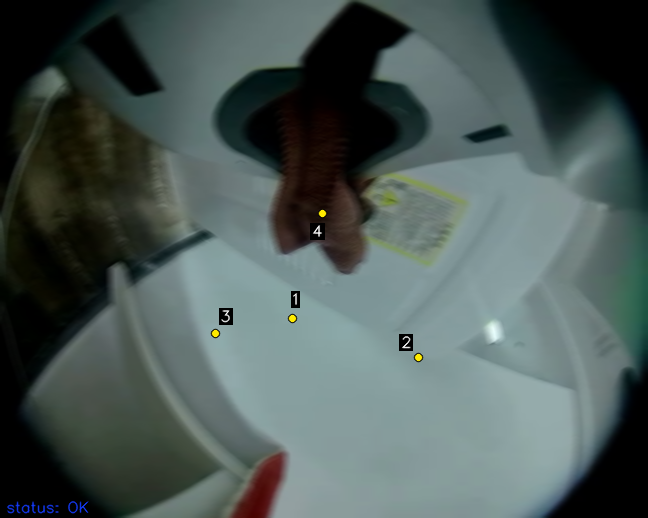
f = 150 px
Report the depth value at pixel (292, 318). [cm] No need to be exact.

It's roughly 35 cm from the lens.

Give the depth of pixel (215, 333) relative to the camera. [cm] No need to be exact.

It's roughly 28 cm from the lens.

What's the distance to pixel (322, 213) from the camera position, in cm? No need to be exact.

The depth is 8 cm.

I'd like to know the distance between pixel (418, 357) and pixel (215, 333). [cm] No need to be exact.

Best guess: 48 cm.

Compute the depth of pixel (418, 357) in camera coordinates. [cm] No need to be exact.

Pixel (418, 357) sits about 29 cm away.

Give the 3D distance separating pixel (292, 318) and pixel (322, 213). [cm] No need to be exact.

approx 32 cm

